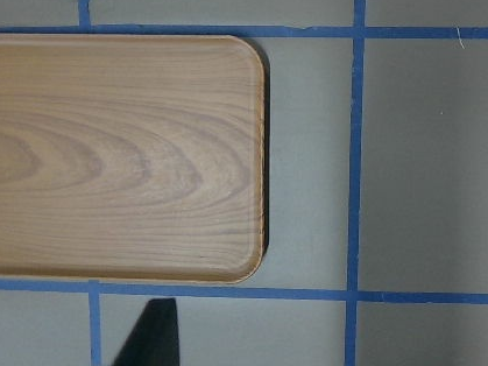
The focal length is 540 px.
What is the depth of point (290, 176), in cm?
48.8
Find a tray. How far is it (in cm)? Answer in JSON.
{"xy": [90, 155], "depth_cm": 49.2}
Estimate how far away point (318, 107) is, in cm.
48.0
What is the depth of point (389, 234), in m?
0.49
